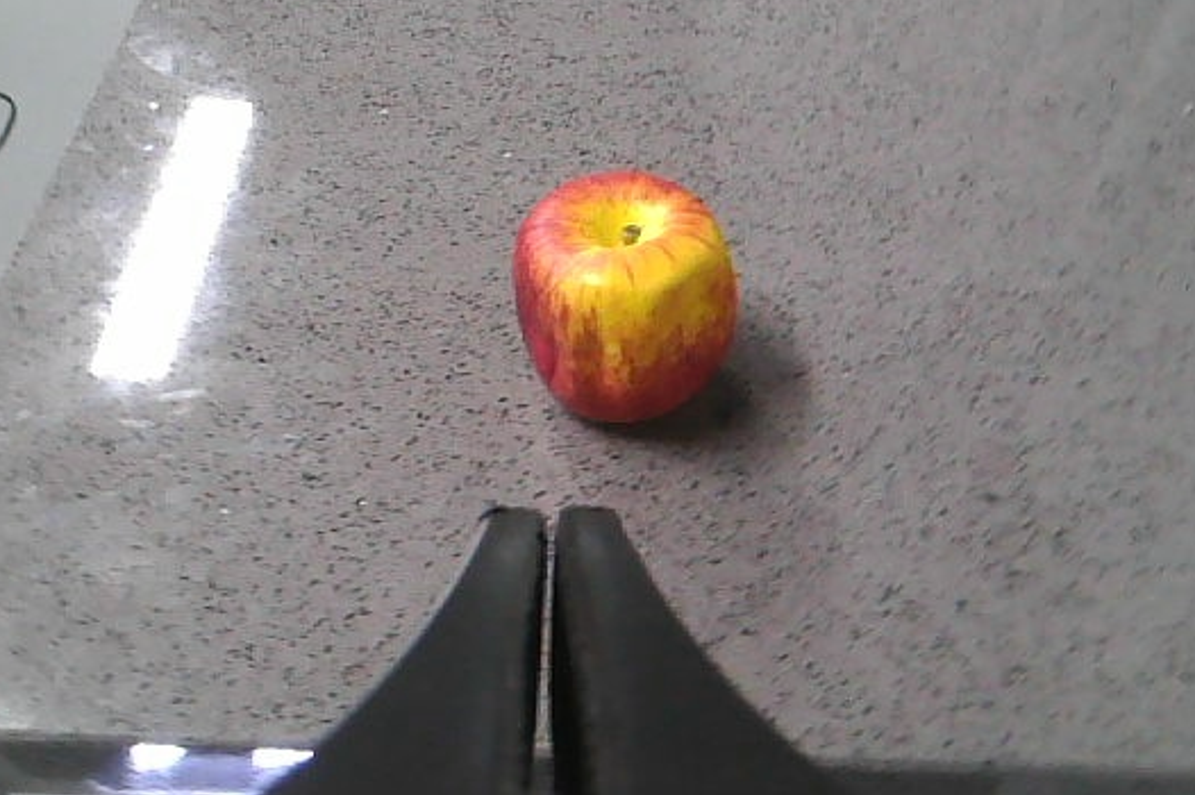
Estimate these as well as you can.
Would the apple seen at (623, 255) go between two walls 4 cm apart?
nope
How far off is the apple seen at (623, 255) from whoever took this picture?
33.0 cm
